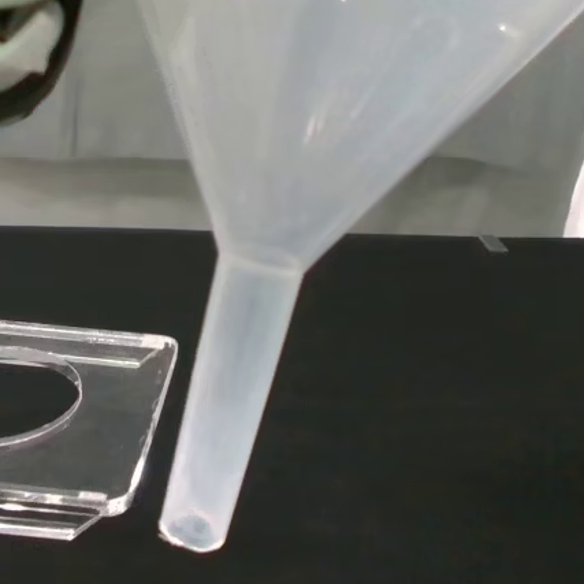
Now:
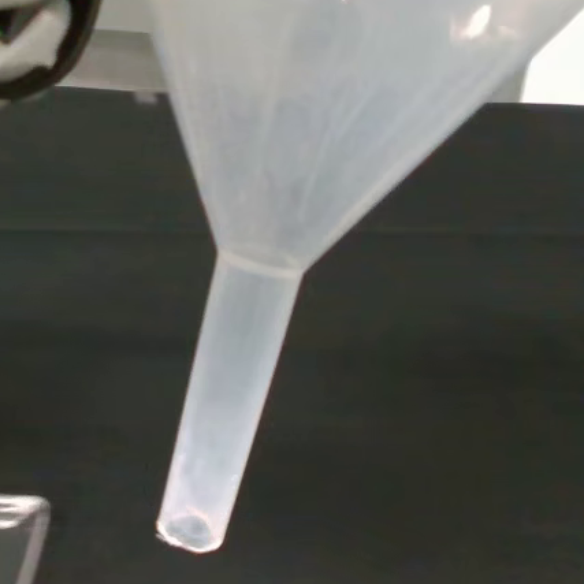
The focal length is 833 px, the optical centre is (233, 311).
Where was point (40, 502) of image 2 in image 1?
out of view
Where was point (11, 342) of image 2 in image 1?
[138, 537]
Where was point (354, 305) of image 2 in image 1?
[435, 494]
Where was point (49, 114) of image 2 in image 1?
[149, 265]
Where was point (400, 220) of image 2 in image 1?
[473, 390]
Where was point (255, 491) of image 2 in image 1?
out of view
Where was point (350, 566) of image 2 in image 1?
out of view
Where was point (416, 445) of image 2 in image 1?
out of view
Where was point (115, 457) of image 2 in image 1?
out of view
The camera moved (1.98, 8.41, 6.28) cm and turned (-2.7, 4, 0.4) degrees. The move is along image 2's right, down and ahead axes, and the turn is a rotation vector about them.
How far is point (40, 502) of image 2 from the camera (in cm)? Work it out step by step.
Match in image 1: out of view, so can't triangulate
Depth by eye ≈ 28.7 cm
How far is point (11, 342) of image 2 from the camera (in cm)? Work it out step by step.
Match in image 1: (138, 537)
Lens distortion: small
Corrected for the turn = (138, 537) rotated by (2.7, -4, -0.4) degrees = (81, 498)
Shift in y = 498 − 342 = 156 px
Pixels from centre = 498 − 311 = 187 px
Depth = (focal length × move down − pixels from centre × move ahead) ÷ shift = (833 × 8.41 − 187 × 6.28) ÷ 156 = (7005.53 − 1174.36) ÷ 156 = 5831.17 ÷ 156 = 37.4 cm
